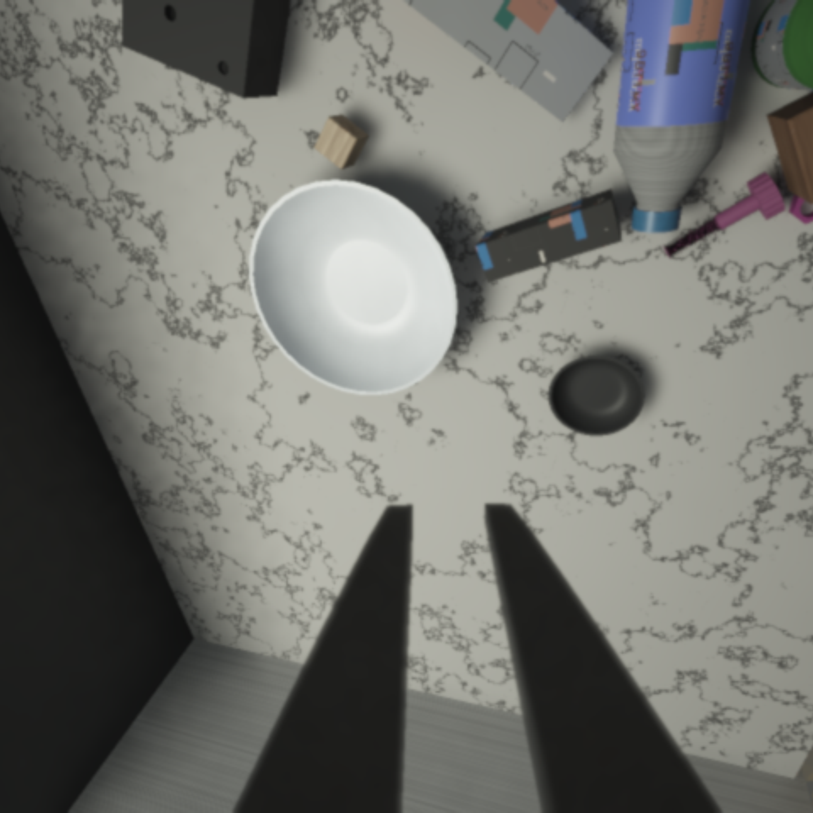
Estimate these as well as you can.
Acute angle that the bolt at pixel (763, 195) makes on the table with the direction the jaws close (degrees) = 37
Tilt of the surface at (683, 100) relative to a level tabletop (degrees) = 4
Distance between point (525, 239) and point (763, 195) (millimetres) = 149
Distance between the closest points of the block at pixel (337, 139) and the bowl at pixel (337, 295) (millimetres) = 13
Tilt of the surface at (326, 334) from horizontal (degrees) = 36
